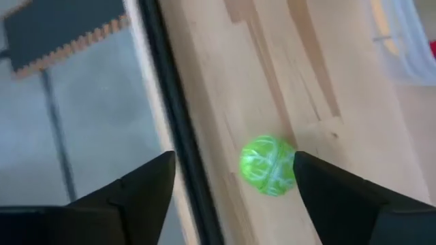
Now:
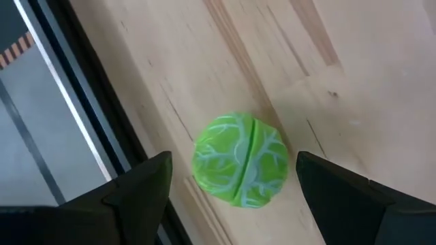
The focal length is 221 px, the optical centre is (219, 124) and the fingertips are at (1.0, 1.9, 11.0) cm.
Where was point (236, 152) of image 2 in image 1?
[270, 157]
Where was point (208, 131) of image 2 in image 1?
[255, 142]
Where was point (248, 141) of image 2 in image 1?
[276, 152]
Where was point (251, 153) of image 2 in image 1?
[277, 159]
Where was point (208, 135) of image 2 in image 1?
[255, 145]
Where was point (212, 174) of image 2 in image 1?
[253, 168]
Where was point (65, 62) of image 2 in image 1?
[163, 81]
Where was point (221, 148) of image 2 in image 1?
[261, 153]
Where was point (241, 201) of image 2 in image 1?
[267, 188]
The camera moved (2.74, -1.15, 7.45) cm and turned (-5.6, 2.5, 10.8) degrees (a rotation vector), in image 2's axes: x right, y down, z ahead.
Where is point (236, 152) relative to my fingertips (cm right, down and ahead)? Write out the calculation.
Same point in image 1: (270, 157)
Lens distortion: small
With the camera's turn undone = (270, 157) rotated by (5.6, -2.5, -10.8) degrees = (263, 126)
Parallax in x = 263 − 236 = 27 px
Pixels from centre = 263 − 219 = 44 px
Depth = (focal length × move right − pixels from centre × move ahead) / parallax = (221 × 2.74 − 44 × 7.45) / 27 = (605.54 − 327.8) / 27 = 277.74 / 27 = 10.3 cm
Right of the camera = (x − centre x) × depth / focal length = (236 − 219) × 10.3 / 221 = 0.8 cm
Down from the camera = (y − centre y) × depth / focal length = (152 − 124) × 10.3 / 221 = 1.3 cm
From the fingertips = (right, down, depth) − fingertips = (0.8, 1.3, 10.3) − (1.0, 1.9, 11.0) = (-0.2, -0.6, -0.7) cm
If I closed now, would that point be between the fingertips? yes
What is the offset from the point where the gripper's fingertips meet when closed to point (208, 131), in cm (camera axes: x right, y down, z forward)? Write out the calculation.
Same point in image 1: (255, 142)
Lens distortion: small
With the camera's turn undone = (255, 142) rotated by (5.6, -2.5, -10.8) degrees = (246, 114)
Parallax in x = 246 − 208 = 38 px
Pixels from centre = 246 − 219 = 27 px
Depth = (focal length × move right − pixels from centre × move ahead) / parallax = (221 × 2.74 − 27 × 7.45) / 38 = (605.54 − 201.15) / 38 = 404.39 / 38 = 10.6 cm
Right of the camera = (x − centre x) × depth / focal length = (208 − 219) × 10.6 / 221 = -0.5 cm
Down from the camera = (y − centre y) × depth / focal length = (131 − 124) × 10.6 / 221 = 0.3 cm
From the fingertips = (right, down, depth) − fingertips = (-0.5, 0.3, 10.6) − (1.0, 1.9, 11.0) = (-1.5, -1.6, -0.4) cm
If I closed now, would that point be between the fingertips? maybe
